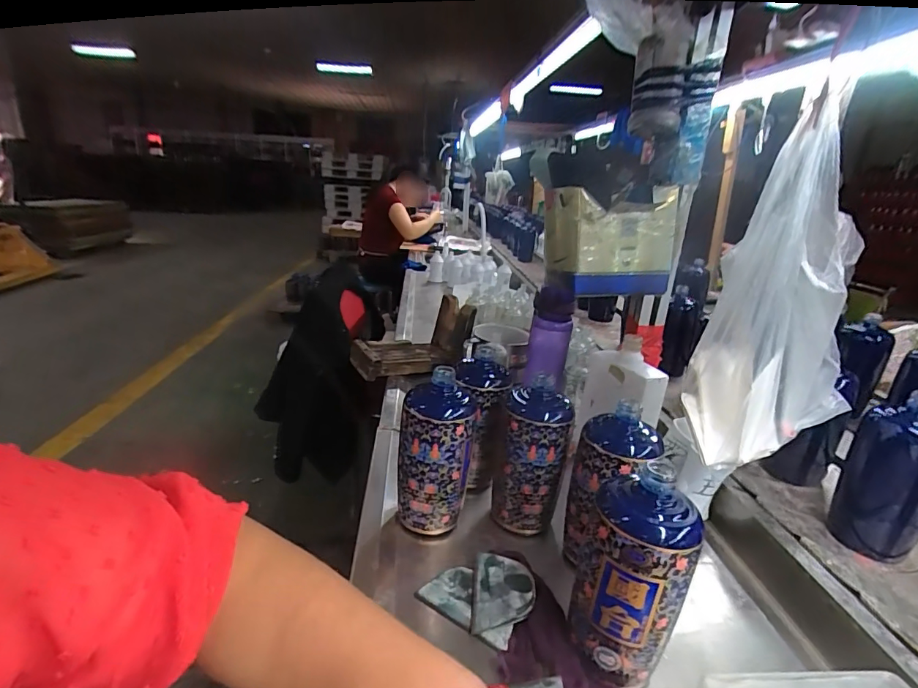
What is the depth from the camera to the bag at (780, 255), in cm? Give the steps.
Edges: (827, 80), (820, 424)
True size across the line of sight ~ 33.5 cm
Apparent size = sqrt((827 - 820)**2 + (424 - 80)**2) = 344 px
Focal length ~ 460 px
Depth = focal length * true size / apparent size = 460 * 33.5 / 344 = 44.8 cm
